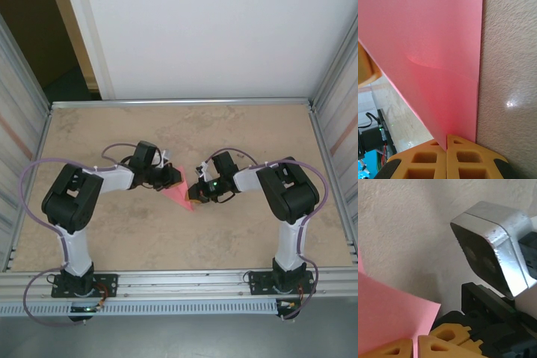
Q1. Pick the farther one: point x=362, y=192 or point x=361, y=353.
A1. Point x=362, y=192

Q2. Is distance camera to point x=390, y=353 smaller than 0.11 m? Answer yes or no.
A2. Yes

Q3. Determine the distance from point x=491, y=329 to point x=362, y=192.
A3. 0.099 m

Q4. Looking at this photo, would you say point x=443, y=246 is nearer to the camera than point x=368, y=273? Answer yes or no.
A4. No

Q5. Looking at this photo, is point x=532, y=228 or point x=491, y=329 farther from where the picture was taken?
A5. Point x=491, y=329

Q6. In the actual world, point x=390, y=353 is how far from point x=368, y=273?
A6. 0.056 m

